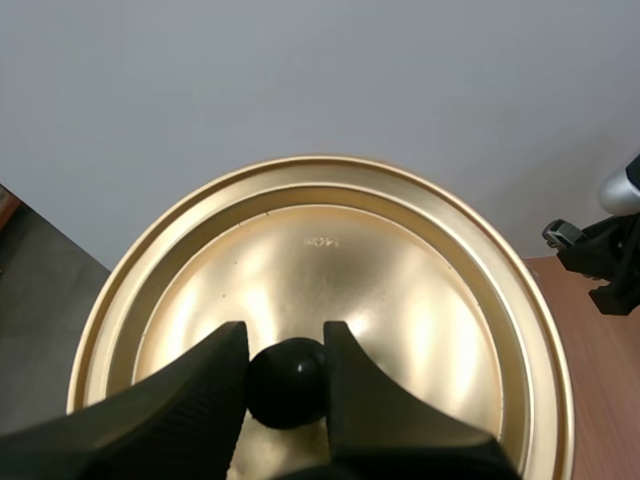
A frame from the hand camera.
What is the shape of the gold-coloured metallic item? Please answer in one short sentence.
It is circular.
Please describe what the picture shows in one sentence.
The picture shows two dark gripper fingers on either side of a glossy black rounded object, above a round gold-coloured metallic item near a plain pale surface.
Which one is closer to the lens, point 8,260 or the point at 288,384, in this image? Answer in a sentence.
Of point 8,260 and the point at 288,384, the one in front from the camera's view is the point at 288,384.
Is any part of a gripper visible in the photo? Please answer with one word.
Yes
